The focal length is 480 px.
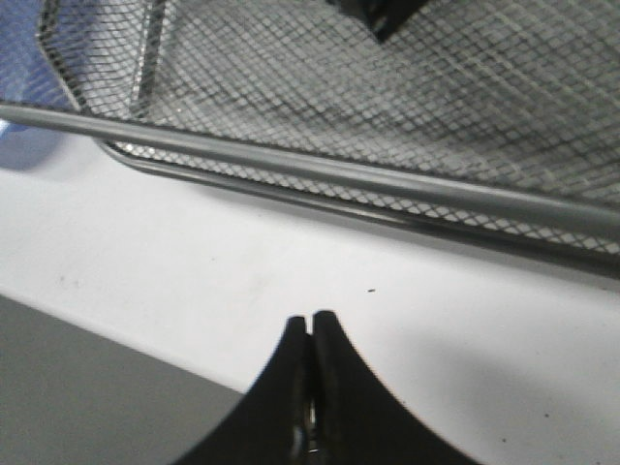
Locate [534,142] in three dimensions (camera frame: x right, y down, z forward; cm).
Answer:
(8.9, -3.1, 18.7)

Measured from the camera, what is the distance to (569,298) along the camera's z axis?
180mm

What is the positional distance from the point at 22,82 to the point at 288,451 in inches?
10.64

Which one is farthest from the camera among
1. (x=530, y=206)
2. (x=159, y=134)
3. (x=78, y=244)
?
(x=78, y=244)

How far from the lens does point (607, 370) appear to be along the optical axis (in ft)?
0.57

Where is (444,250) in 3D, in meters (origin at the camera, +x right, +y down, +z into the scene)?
(0.057, 0.012, 0.199)

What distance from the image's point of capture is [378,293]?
0.21 m

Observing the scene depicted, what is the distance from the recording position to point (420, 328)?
0.20 metres

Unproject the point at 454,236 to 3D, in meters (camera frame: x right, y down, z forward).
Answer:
(0.048, 0.005, 0.156)

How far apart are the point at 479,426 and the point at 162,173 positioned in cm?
16.3

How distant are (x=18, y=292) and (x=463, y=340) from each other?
0.25 meters

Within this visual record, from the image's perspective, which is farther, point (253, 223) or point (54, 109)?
point (253, 223)

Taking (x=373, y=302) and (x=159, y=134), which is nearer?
(x=159, y=134)

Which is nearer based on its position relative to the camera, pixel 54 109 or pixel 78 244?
pixel 54 109

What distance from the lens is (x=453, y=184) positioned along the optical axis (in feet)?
0.32

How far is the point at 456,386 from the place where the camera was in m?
0.19

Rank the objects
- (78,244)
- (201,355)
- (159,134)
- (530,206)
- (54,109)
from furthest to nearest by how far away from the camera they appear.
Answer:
(78,244) → (201,355) → (54,109) → (159,134) → (530,206)

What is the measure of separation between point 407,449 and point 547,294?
0.474ft

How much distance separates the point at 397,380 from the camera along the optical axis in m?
0.20

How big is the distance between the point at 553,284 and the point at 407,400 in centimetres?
7.4

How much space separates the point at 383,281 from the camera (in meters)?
0.21

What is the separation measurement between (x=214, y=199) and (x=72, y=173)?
0.10 metres

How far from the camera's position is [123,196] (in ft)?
0.87
